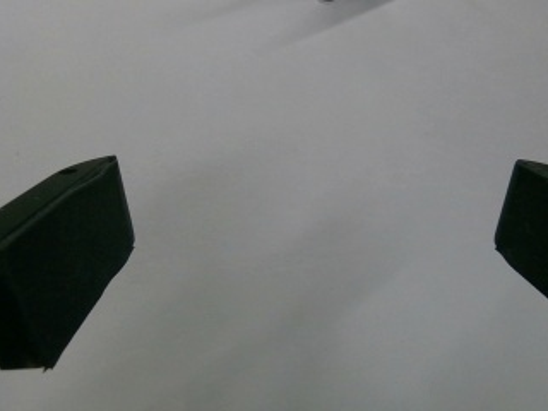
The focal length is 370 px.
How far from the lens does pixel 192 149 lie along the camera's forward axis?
222 mm

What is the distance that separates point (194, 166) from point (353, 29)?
17.2cm

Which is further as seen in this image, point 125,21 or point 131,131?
point 125,21

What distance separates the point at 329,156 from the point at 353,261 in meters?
0.067

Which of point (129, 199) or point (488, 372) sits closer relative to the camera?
point (488, 372)

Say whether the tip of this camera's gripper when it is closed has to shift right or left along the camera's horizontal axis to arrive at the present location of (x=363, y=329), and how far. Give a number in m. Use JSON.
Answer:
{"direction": "right", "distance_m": 0.031}

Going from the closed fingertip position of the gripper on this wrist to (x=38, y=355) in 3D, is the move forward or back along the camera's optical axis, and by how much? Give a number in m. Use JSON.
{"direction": "back", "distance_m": 0.044}

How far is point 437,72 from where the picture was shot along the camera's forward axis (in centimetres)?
26.3

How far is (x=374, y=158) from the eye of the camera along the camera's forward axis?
222 millimetres

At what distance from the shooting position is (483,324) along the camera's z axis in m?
0.172

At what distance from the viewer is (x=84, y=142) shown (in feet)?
0.727

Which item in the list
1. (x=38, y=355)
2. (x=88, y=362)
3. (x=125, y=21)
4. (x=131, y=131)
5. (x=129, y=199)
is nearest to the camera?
(x=38, y=355)

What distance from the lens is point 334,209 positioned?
0.665ft

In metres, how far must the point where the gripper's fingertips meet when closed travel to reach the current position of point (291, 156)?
0.116

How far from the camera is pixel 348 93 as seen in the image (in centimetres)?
25.0

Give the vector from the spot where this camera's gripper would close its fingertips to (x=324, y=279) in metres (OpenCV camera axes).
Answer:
(0.015, 0.041, 0.075)

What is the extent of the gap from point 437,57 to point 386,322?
206mm

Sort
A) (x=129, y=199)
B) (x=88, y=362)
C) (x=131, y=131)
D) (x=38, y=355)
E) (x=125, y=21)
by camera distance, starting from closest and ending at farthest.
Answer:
(x=38, y=355), (x=88, y=362), (x=129, y=199), (x=131, y=131), (x=125, y=21)

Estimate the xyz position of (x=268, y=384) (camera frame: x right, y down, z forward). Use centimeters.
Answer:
(-0.2, 7.6, 15.7)

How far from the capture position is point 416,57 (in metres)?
0.271

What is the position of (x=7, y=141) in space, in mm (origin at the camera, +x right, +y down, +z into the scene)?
(-153, -37, 220)

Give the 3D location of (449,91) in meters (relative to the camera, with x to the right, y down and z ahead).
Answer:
(0.123, -0.080, 0.253)

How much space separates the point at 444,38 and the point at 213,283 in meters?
0.256

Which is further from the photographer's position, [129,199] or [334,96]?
[334,96]

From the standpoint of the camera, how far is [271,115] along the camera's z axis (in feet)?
0.779

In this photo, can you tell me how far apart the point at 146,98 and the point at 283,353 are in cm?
17.7

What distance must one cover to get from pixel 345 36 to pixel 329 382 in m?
0.241
